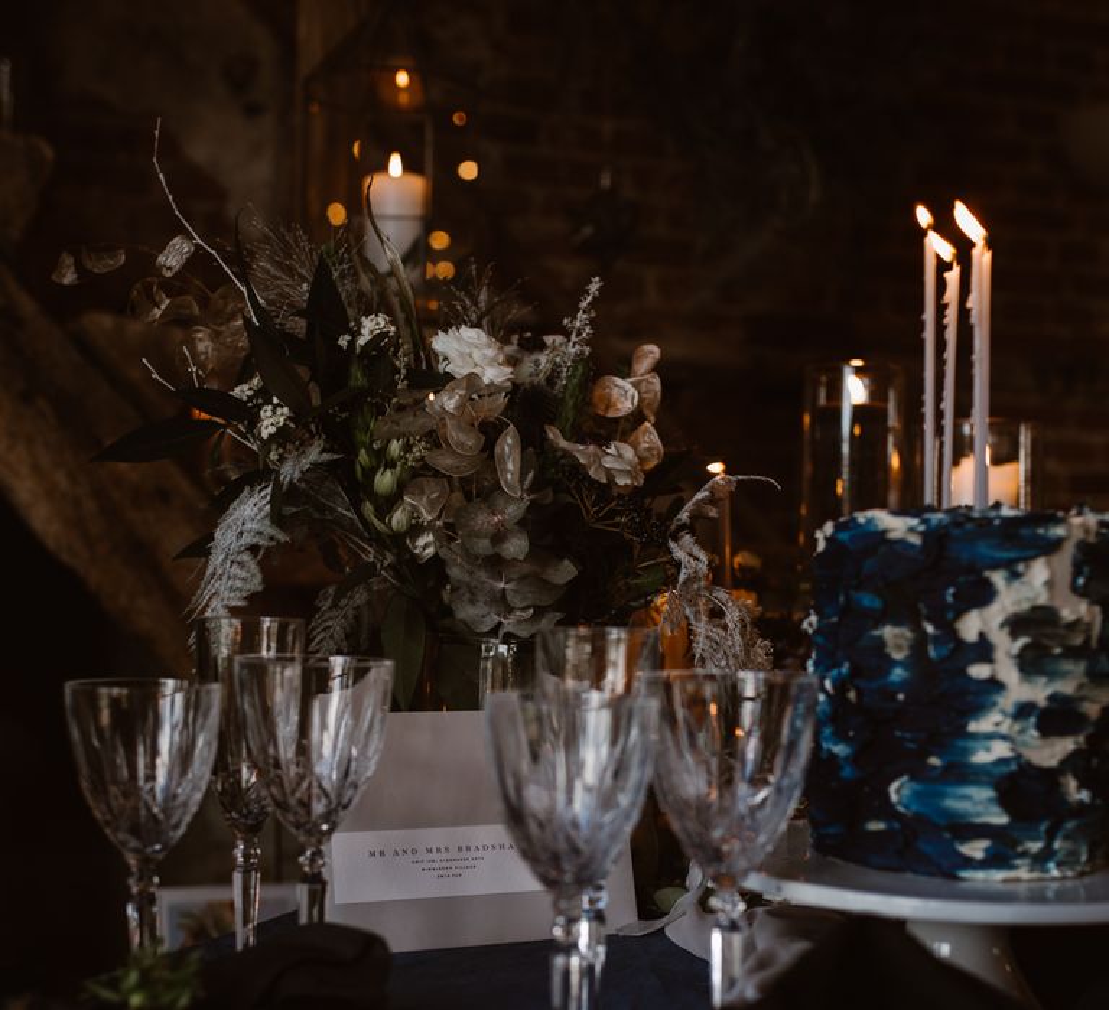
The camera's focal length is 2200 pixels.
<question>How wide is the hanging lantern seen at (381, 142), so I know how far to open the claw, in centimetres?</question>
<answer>That'd be about 18.4 cm.</answer>
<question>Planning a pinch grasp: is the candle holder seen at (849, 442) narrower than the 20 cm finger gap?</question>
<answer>Yep.</answer>
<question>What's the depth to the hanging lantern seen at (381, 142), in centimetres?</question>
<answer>About 240.0 cm from the camera.</answer>
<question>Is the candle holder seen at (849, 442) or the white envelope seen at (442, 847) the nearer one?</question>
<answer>Looks like the white envelope.</answer>
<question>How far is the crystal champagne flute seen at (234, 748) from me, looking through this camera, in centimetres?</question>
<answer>Roughly 122.7 cm.</answer>
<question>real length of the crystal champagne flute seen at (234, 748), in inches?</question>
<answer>Maybe 7.5 in.</answer>
